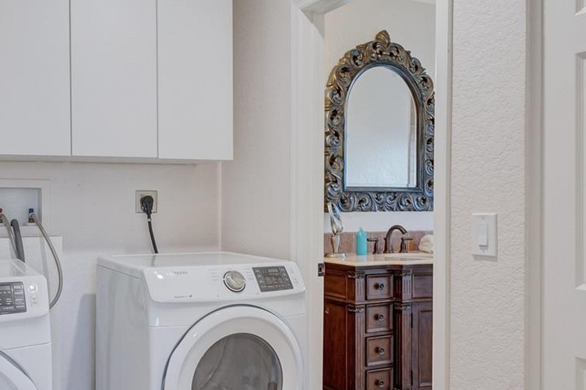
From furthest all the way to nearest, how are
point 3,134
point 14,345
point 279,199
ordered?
point 279,199 → point 3,134 → point 14,345

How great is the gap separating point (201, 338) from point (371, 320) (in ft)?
4.09

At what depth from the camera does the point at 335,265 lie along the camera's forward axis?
319 cm

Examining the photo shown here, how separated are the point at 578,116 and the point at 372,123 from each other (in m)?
2.22

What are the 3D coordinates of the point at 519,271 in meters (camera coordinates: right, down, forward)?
(0.56, 0.19, 1.68)

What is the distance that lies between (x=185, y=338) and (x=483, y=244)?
0.97 metres

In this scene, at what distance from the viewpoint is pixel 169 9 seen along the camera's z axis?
2559 millimetres

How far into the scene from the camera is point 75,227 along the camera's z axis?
272cm

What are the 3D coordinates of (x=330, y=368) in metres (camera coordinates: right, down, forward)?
(0.18, 0.87, 3.24)

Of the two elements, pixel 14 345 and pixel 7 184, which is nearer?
pixel 14 345

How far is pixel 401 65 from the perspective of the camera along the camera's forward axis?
390 centimetres

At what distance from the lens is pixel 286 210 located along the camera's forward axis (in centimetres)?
258

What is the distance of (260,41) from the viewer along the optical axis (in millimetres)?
2809

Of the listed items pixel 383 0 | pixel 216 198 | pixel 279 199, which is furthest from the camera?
pixel 383 0

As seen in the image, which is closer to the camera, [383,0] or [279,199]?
[279,199]

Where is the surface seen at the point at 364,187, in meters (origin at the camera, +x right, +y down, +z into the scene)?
(0.40, -0.04, 3.76)

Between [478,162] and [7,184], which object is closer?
[478,162]

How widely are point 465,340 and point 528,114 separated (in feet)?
2.07

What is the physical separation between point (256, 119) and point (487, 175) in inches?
50.2

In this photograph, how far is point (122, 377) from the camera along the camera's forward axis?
2.25m

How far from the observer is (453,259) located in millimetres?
1855

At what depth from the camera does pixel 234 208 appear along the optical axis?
2.97m

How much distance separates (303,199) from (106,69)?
3.03 feet
